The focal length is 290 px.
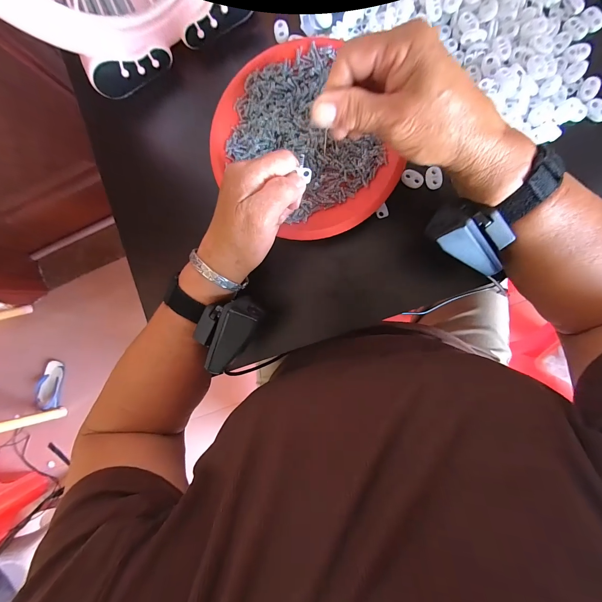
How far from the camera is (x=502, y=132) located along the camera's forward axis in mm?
190

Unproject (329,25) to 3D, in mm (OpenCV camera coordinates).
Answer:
(30, -284, 294)

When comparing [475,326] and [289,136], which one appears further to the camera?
[475,326]

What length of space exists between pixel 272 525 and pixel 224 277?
169mm

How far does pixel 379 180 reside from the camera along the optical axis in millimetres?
284

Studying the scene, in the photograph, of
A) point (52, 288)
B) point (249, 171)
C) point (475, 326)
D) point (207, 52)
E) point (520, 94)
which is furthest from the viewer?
point (52, 288)

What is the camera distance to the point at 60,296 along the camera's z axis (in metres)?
1.314

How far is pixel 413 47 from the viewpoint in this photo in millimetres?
169

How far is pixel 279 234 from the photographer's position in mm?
285

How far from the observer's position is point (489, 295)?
18.95 inches

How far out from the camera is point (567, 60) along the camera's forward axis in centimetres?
27.1

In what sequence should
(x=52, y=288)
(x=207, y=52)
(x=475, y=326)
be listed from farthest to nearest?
1. (x=52, y=288)
2. (x=475, y=326)
3. (x=207, y=52)

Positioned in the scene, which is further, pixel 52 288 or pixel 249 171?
pixel 52 288

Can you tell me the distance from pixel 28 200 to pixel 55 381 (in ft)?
2.420

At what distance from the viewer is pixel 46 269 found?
1.250 m

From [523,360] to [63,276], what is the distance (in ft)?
5.534

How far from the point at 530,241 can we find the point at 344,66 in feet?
0.618

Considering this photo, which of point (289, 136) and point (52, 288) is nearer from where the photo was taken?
point (289, 136)

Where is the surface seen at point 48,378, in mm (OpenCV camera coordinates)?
(-1050, 321, 1186)

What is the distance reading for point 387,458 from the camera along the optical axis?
0.165 metres

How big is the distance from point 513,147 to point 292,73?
0.225 metres

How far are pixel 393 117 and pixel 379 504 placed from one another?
0.228 metres

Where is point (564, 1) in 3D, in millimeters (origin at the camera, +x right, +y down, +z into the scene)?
(252, -286, 272)
